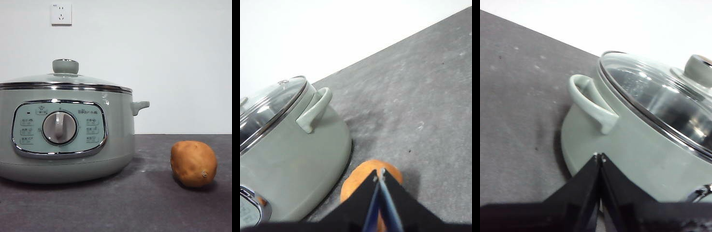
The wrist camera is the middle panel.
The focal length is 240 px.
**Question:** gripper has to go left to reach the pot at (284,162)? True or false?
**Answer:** True

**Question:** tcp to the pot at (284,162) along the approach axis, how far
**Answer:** Approximately 0.146m

